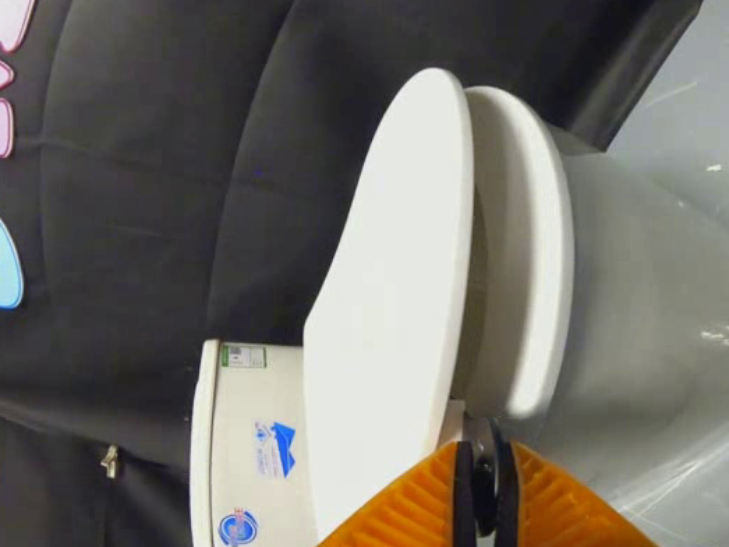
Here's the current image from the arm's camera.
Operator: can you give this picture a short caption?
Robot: a gripper's view of a white toilet in front of a black fabric backdrop, turned sideways.
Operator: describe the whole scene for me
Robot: the view is tipped on its side and shows a white toilet with its lid partly raised and a few stickers on its tank. black fabric hangs behind it, with some pink and blue shapes at the edge, and the floor is a shiny grey. orange ribbed gripper fingers poke into the bottom of the view.
Operator: farther from camera: the spot at <409, 57> than the tank at <248, 445>?
Robot: Yes
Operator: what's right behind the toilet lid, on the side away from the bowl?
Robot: the white cistern with stickers on it is behind the lid.
